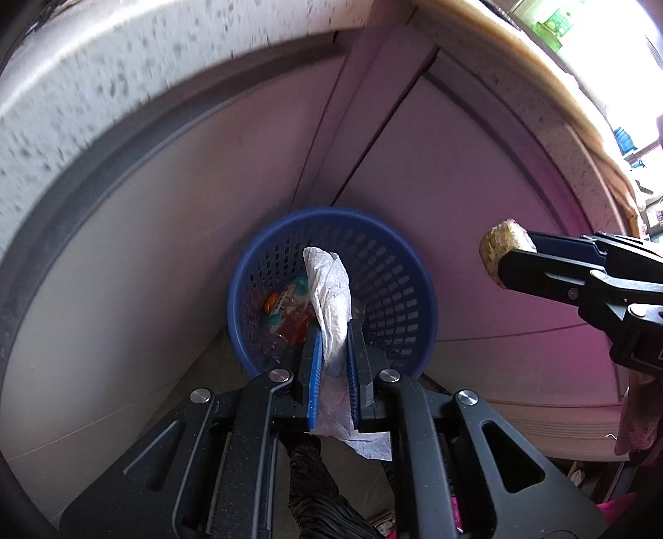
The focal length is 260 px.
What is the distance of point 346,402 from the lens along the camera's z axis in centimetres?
10.0

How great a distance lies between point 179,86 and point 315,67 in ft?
0.359

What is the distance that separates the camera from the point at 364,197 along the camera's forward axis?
0.330 meters

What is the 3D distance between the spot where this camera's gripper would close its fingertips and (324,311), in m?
0.022

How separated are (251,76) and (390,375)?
153 mm

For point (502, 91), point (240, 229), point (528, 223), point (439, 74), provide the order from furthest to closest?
point (240, 229)
point (528, 223)
point (439, 74)
point (502, 91)

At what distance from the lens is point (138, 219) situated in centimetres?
11.4

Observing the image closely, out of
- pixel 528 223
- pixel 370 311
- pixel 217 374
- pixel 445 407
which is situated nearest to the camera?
pixel 445 407

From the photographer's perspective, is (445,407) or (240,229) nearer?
(445,407)

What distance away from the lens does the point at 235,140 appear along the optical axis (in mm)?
145

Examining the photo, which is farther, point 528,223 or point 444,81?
point 528,223

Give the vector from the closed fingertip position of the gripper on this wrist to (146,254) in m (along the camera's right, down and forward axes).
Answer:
(-0.124, -0.042, 0.010)

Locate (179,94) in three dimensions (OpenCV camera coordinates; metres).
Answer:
(-0.063, -0.071, 0.075)

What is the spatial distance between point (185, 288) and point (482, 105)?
317 mm

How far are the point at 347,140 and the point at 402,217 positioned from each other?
0.117 m

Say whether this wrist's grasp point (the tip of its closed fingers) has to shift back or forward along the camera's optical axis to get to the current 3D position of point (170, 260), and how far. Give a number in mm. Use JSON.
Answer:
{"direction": "forward", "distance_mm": 44}

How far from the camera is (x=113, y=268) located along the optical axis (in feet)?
0.375

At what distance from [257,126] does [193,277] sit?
162 millimetres

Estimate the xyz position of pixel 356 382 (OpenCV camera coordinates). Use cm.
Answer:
(0.8, 3.7, 7.4)

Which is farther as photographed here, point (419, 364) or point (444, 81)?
point (419, 364)

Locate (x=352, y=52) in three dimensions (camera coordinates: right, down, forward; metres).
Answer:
(0.017, -0.166, 0.149)

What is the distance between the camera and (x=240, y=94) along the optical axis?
11.3 cm

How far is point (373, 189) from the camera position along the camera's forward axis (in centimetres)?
30.7

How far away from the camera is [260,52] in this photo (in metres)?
0.088

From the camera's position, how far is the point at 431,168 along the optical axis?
0.753ft

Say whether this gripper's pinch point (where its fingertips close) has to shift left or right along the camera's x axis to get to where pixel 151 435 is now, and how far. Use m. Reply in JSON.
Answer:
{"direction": "left", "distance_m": 0.047}
